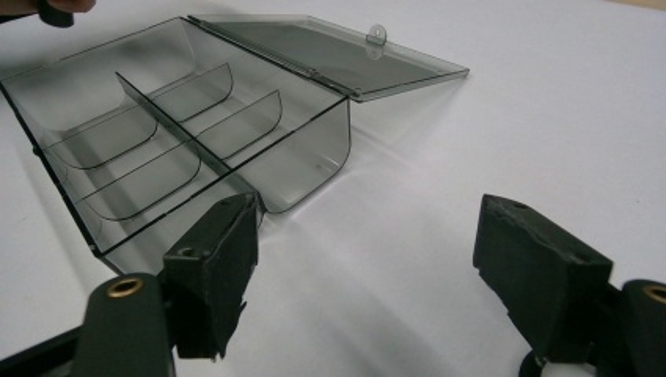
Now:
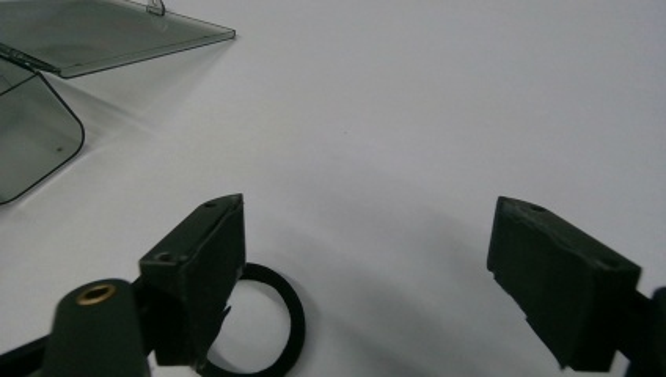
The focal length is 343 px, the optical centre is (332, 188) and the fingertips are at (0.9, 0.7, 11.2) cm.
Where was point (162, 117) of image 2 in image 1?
[410, 146]
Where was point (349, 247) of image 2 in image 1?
out of view
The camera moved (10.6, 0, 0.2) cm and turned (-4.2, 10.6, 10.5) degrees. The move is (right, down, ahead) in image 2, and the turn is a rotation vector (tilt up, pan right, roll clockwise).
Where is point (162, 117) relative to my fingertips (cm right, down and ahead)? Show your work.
Same point in image 1: (410, 146)
Lens distortion: small
Corrected for the turn = (410, 146) rotated by (4.2, -10.6, -10.5) degrees = (335, 114)
Parallax in x = 335 - 162 = 173 px
Pixels from centre = 335 - 332 = 3 px
Depth = (focal length * move right - pixels from centre * move ahead) / parallax = (343 * 10.6 - 3 * 0.2) / 173 = (3635.8 - 0.6) / 173 = 3635.2 / 173 = 21.0 cm
Right of the camera = (x - centre x) * depth / focal length = (162 - 332) * 21.0 / 343 = -10.4 cm
Down from the camera = (y - centre y) * depth / focal length = (117 - 188) * 21.0 / 343 = -4.3 cm
Offset = (right, down, depth) - fingertips = (-10.4, -4.3, 21.0) - (0.9, 0.7, 11.2) = (-11.3, -5.0, 9.8) cm
Would the fingertips close on that exact spot? no
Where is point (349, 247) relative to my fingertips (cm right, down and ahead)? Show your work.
Same point in image 1: out of view, so can't triangulate
Depth by eye ≈ 14.5 cm
Right of the camera = (x - centre x) * depth / focal length = (349 - 332) * 14.5 / 343 = 0.7 cm
Down from the camera = (y - centre y) * depth / focal length = (247 - 188) * 14.5 / 343 = 2.5 cm
Offset = (right, down, depth) - fingertips = (0.7, 2.5, 14.5) - (0.9, 0.7, 11.2) = (-0.2, 1.8, 3.3) cm
Would the fingertips close on that exact spot? no
